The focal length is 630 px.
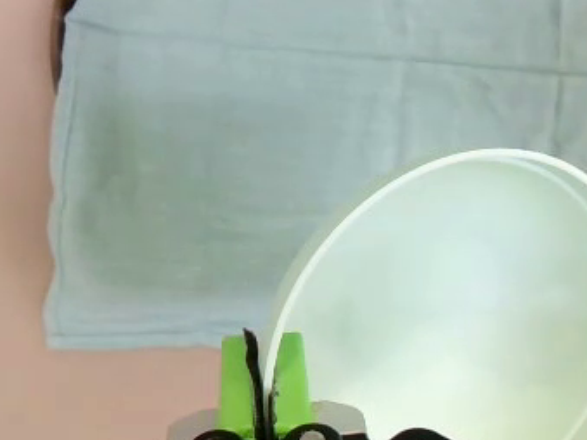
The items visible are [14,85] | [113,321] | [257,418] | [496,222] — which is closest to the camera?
[257,418]

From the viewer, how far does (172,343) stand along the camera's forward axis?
0.386m

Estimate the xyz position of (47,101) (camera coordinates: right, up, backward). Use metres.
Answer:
(-0.143, 0.066, -0.340)

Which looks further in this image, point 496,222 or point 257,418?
point 496,222

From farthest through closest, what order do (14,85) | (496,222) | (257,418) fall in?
(14,85)
(496,222)
(257,418)

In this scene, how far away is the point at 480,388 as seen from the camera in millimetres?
192

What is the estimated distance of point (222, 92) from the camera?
35.0 centimetres

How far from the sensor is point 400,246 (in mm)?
177

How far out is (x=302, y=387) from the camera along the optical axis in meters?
0.126

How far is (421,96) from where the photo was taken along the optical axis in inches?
14.64

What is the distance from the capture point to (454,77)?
0.373 m

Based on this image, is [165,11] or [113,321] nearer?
[165,11]

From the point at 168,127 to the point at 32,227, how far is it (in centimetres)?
10.4

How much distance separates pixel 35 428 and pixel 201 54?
266 mm

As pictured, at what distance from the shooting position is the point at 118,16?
0.325 m

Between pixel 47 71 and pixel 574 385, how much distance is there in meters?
0.309

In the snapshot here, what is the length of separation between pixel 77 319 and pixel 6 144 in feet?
0.371

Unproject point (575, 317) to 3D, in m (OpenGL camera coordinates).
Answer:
(0.089, -0.033, -0.185)

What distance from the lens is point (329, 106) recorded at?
36.2 cm

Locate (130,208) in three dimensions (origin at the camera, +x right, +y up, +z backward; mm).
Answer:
(-92, 5, -349)

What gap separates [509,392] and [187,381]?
24.9cm

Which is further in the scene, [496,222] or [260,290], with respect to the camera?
[260,290]

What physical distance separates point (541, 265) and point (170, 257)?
0.747 ft
